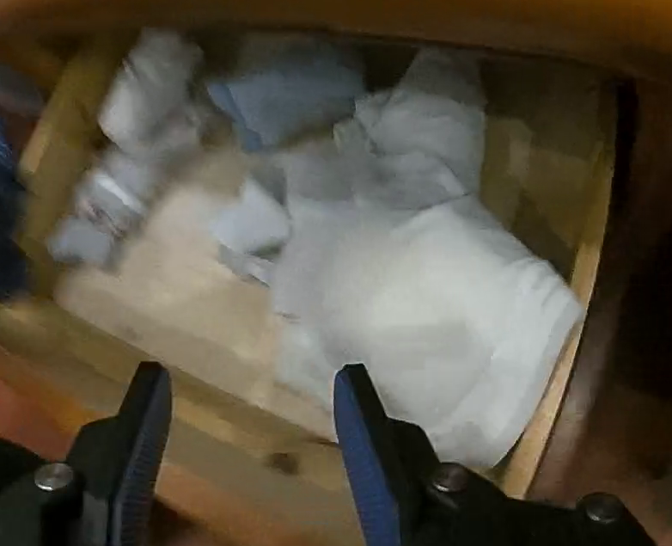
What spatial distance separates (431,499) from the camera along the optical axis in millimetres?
85

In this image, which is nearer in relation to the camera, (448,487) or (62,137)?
(448,487)

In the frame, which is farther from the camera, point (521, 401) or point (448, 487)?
point (521, 401)

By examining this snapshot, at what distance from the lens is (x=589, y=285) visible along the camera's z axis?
200 mm

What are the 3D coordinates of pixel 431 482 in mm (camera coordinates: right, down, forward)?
(17, 36, 85)

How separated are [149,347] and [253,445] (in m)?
0.14

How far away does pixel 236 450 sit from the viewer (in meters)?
0.22

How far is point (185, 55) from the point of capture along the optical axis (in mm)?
345

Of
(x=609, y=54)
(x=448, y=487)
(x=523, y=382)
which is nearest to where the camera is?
(x=448, y=487)

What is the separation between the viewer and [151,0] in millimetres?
147

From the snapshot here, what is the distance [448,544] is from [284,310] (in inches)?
9.19

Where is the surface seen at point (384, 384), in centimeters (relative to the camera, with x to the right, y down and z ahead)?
(2.2, 5.0, 23.3)

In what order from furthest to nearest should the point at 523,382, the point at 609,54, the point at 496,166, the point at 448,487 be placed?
the point at 496,166 > the point at 523,382 > the point at 609,54 > the point at 448,487

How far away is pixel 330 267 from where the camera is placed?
0.821 ft

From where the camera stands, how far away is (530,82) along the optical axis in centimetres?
29.1

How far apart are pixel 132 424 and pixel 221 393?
21.2 centimetres

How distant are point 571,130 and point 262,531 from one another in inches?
10.17

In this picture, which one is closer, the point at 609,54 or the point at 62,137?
the point at 609,54

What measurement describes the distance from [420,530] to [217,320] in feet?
0.85

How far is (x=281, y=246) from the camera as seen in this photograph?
0.31 meters

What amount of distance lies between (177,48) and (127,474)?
1.095ft

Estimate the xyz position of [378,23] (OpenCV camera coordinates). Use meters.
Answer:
(0.014, -0.069, 0.136)

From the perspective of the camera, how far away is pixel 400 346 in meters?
0.22
